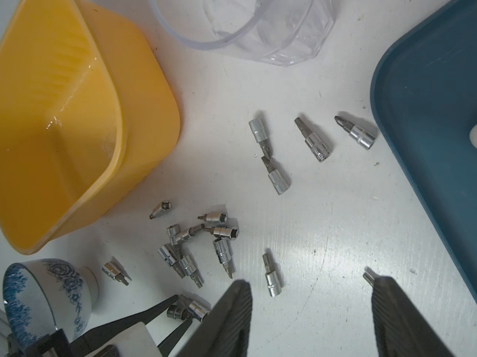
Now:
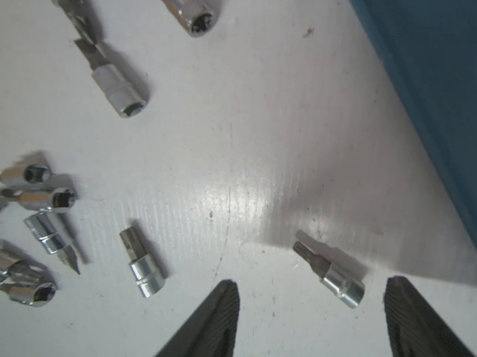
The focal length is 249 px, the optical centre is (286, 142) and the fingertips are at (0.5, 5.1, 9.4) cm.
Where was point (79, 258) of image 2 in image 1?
[232, 269]
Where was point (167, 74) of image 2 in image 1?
[301, 175]
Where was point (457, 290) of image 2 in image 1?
[465, 316]
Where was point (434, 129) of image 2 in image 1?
[441, 218]
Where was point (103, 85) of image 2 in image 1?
[273, 180]
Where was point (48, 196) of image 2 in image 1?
[229, 230]
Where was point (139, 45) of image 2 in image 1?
[289, 160]
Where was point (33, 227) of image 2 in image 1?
[217, 246]
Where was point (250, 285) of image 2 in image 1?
[333, 298]
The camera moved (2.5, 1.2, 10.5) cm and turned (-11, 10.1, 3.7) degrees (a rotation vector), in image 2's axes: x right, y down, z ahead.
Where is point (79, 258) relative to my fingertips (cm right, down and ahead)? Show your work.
Match in image 1: (232, 269)
Lens distortion: small
Without the rotation = (232, 269) rotated by (11, -10.1, -3.7) degrees = (197, 223)
Parallax in x = 197 - 79 = 118 px
Pixels from centre = 197 - 286 = -89 px
Depth = (focal length * move right - pixels from centre * move ahead) / parallax = (249 * 2.5 - (-89) * 10.5) / 118 = (622.5 - (-934.5)) / 118 = 1557 / 118 = 13.2 cm
Right of the camera ~ -11.1 cm
Down from the camera ~ 5.8 cm
Offset = (right, down, depth) - fingertips = (-11.1, 5.8, 13.2) - (0.5, 5.1, 9.4) = (-11.6, 0.7, 3.8) cm
Between the fingers? no
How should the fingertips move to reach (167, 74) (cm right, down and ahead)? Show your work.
Match in image 1: (301, 175)
Lens distortion: small
Without the rotation = (301, 175) rotated by (11, -10.1, -3.7) degrees = (257, 127)
Parallax in x = 257 - 167 = 90 px
Pixels from centre = 257 - 286 = -29 px
Depth = (focal length * move right - pixels from centre * move ahead) / parallax = (249 * 2.5 - (-29) * 10.5) / 90 = (622.5 - (-304.5)) / 90 = 927 / 90 = 10.3 cm
Right of the camera ~ -4.9 cm
Down from the camera ~ -2.6 cm
Offset = (right, down, depth) - fingertips = (-4.9, -2.6, 10.3) - (0.5, 5.1, 9.4) = (-5.4, -7.7, 0.9) cm
Between the fingers? no
